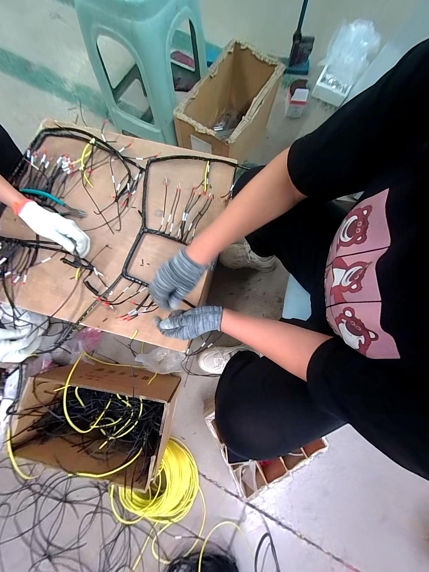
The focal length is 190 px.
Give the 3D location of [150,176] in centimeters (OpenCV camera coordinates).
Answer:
(-19.8, -33.7, 59.1)

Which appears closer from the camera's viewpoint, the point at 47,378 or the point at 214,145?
the point at 47,378

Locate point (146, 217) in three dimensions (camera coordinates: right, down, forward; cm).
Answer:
(-19.7, -19.9, 56.1)

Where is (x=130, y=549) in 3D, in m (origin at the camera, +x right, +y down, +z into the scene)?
(-0.284, 0.888, 0.648)

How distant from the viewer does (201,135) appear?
27.69 inches

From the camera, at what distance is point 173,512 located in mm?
657

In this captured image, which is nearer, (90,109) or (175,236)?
(175,236)

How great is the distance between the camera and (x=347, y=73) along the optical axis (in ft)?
3.199

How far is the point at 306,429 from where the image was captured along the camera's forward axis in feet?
1.016

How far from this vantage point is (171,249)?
21.63 inches

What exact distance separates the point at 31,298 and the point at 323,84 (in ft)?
5.276

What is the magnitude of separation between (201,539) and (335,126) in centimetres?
112.5

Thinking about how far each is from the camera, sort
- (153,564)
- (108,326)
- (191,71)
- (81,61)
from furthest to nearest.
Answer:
(81,61)
(191,71)
(153,564)
(108,326)

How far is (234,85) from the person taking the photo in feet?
2.927

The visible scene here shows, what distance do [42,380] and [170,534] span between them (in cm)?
65.3

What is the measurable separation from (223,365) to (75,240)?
58.1 cm

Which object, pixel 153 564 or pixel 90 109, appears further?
pixel 90 109

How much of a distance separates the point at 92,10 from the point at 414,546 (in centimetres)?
194.6

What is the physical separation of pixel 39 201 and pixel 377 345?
834 mm

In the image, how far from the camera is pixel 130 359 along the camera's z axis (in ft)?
2.508

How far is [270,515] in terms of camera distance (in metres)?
0.664

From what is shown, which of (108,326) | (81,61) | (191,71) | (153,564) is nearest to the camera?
(108,326)

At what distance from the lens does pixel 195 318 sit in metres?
0.388
